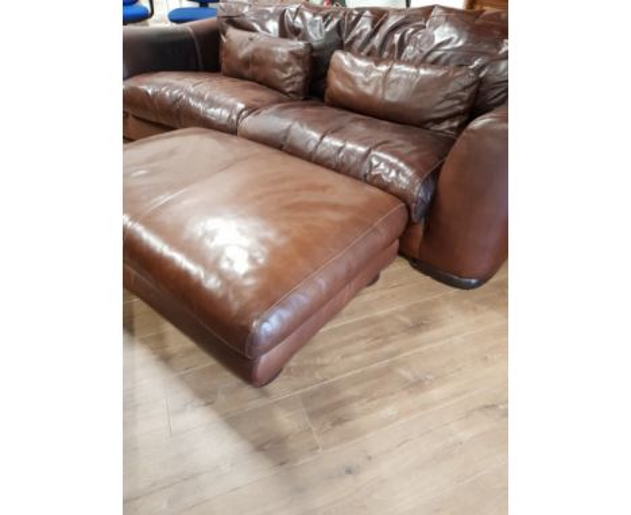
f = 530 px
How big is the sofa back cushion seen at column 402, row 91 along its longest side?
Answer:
0.6 m
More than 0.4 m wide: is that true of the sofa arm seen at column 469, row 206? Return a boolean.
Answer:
False
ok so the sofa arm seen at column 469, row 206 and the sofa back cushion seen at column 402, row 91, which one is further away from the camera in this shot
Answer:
The sofa back cushion
